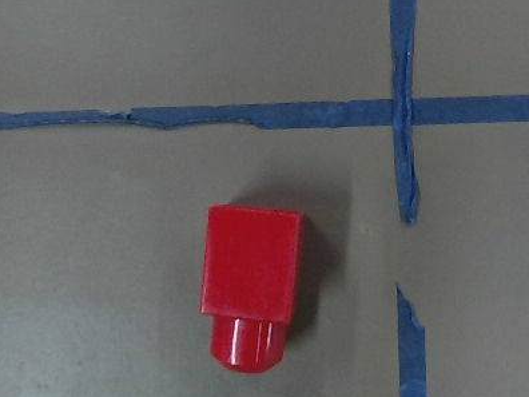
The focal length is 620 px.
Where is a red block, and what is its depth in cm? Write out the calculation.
Location: (254, 241)
Endpoints: (241, 370), (257, 209)
Span in the image = sqrt((257 - 241)^2 + (370 - 209)^2) = 162 px
Physical span: about 5.6 cm
Distance from the camera = focal length * physical span / span in the image = 620 * 5.6 / 162 = 21.4 cm
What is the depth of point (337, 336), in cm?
23.9
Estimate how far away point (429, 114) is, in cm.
23.4
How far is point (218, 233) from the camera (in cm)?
20.8
